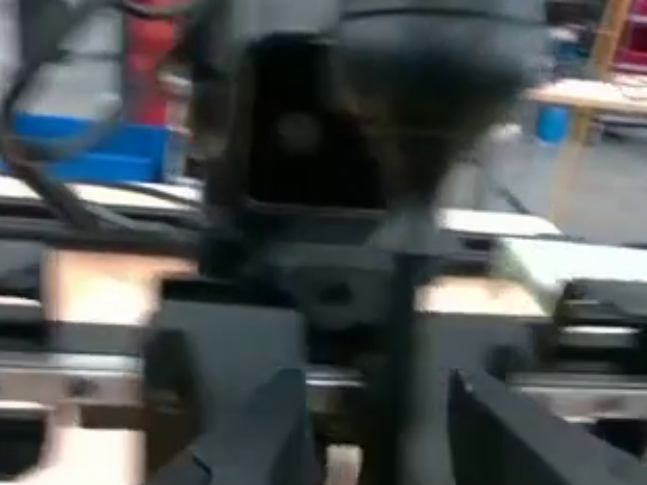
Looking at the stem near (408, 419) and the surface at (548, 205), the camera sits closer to the stem near (408, 419).
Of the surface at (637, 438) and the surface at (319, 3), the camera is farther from the surface at (637, 438).
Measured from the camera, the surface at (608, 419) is 158mm away.
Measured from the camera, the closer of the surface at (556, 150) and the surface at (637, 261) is the surface at (637, 261).
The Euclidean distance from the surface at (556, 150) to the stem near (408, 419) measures 4229mm.
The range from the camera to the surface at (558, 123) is 3997mm.
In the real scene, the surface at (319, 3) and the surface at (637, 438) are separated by 122mm, point to point.
